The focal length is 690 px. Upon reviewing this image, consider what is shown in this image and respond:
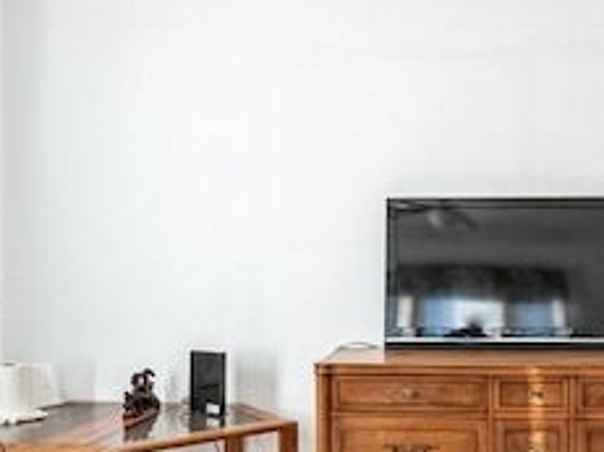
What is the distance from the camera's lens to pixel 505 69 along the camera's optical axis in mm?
2865

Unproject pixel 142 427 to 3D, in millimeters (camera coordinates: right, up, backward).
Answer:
(-544, -737, -2582)

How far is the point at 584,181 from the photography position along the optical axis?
8.97ft

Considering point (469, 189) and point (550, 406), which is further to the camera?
point (469, 189)

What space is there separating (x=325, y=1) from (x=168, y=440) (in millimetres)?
1906

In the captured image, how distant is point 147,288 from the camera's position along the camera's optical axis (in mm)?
3179

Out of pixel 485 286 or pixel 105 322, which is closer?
pixel 485 286

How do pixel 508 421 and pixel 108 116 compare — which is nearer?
pixel 508 421

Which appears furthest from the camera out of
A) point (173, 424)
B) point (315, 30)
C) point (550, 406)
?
point (315, 30)

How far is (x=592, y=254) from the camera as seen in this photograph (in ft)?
8.54

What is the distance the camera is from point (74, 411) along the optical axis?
116 inches

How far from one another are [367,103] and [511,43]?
2.17 feet

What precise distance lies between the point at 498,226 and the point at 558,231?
25 centimetres

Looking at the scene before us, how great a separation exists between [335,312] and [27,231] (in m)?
1.41

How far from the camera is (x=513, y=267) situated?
105 inches

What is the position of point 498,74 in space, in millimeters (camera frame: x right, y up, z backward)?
(849, 638, -2872)

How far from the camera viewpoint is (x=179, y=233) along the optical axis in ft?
10.4

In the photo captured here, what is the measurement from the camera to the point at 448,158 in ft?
9.49

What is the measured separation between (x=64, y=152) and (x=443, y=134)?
1.66 meters

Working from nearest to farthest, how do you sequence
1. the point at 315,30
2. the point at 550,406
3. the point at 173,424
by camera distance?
the point at 550,406, the point at 173,424, the point at 315,30

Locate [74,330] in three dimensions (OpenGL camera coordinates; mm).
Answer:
(-945, -477, -3237)

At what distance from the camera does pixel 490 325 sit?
8.65 feet

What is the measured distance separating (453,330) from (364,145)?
89 centimetres
